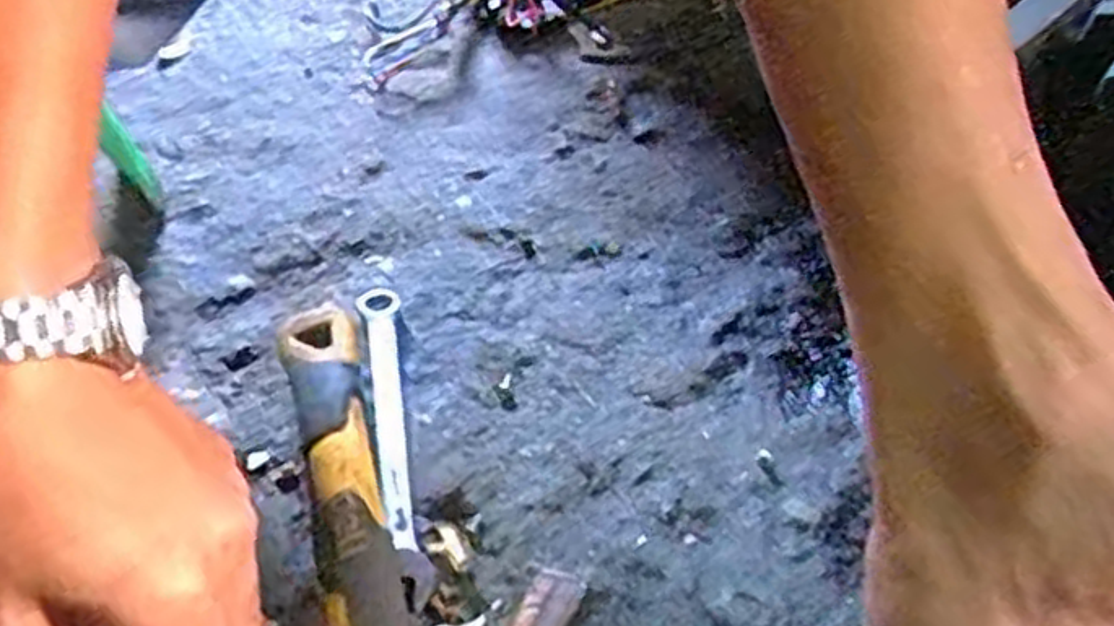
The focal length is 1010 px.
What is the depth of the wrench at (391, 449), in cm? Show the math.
Opposite edges: (376, 287), (418, 614)
Physical span parallel to the image plane ≈ 14.3 cm
Span in pixels = √((418 − 376)² + (614 − 287)²) = 330 px
Depth = focal length × physical span ÷ span in pixels = 1010 × 14.3 ÷ 330 = 43.8 cm
